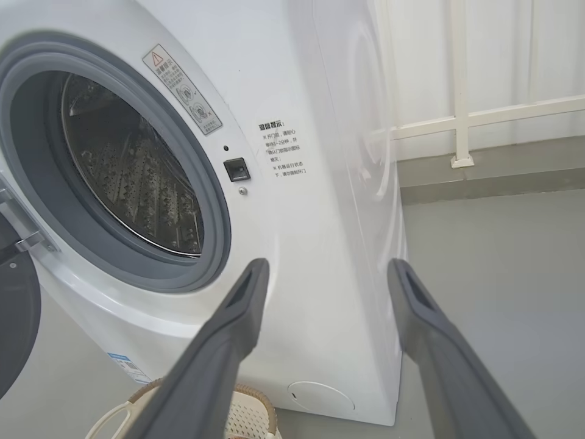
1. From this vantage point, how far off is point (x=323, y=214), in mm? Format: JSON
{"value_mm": 246}
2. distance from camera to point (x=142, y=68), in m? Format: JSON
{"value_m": 0.257}
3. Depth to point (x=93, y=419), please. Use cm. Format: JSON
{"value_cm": 64.5}
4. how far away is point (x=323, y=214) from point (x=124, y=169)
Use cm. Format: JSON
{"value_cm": 53.1}
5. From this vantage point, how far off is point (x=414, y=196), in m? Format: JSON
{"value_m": 0.897}
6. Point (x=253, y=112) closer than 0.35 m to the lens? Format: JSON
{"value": true}
